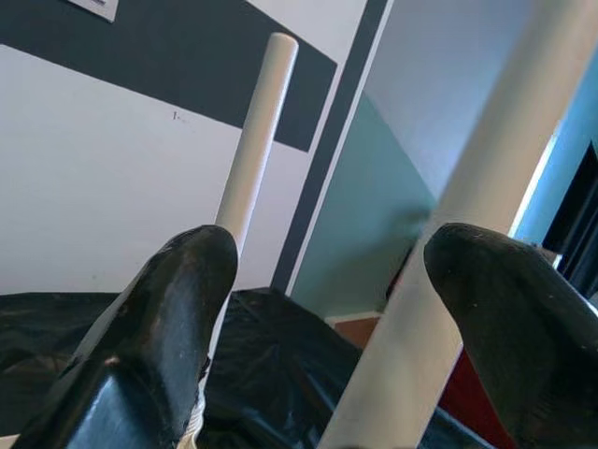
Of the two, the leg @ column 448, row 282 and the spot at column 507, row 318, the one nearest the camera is the spot at column 507, row 318.
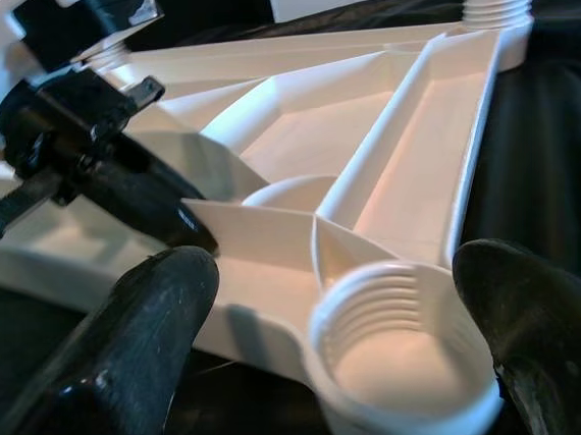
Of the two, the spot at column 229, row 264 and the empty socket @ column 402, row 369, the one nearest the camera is the empty socket @ column 402, row 369.
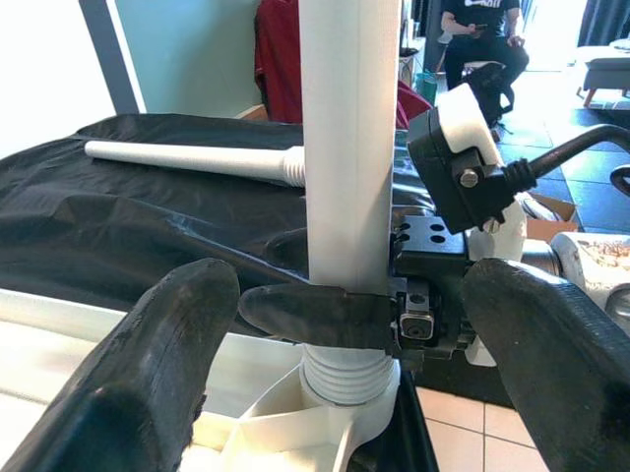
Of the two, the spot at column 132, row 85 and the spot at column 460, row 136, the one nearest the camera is the spot at column 460, row 136.
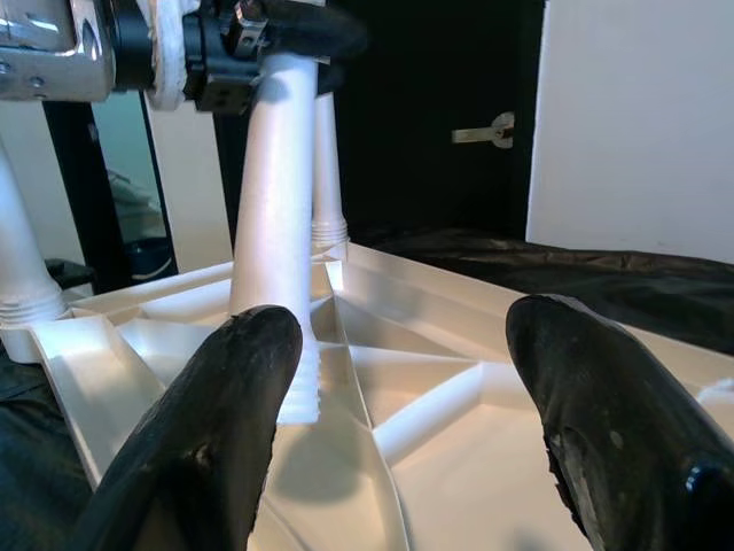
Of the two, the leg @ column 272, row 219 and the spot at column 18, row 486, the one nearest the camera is the leg @ column 272, row 219.
